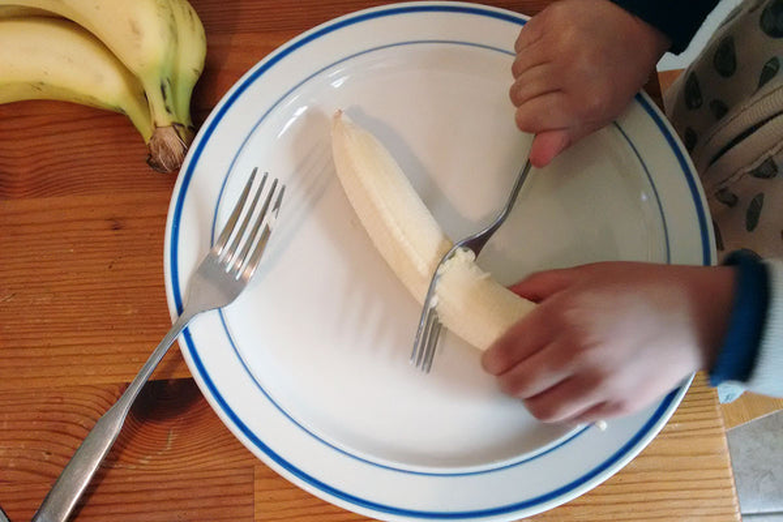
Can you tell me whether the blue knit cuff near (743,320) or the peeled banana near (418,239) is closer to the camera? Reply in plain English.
Depth-wise, of the blue knit cuff near (743,320) and the peeled banana near (418,239), the nearer is the blue knit cuff.
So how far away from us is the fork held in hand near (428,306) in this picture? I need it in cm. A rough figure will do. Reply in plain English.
From the lens, the fork held in hand near (428,306) is about 40 centimeters away.
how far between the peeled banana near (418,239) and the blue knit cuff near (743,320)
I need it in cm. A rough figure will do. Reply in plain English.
The peeled banana near (418,239) and the blue knit cuff near (743,320) are 15 centimeters apart.
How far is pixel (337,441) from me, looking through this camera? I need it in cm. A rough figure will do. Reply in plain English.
The estimated depth of pixel (337,441) from the camera is 39 centimeters.
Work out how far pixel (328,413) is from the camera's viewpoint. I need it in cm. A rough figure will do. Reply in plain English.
Judging by eye, pixel (328,413) is 40 centimeters from the camera.
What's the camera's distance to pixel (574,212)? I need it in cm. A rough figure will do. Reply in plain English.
The range from the camera to pixel (574,212) is 43 centimeters.
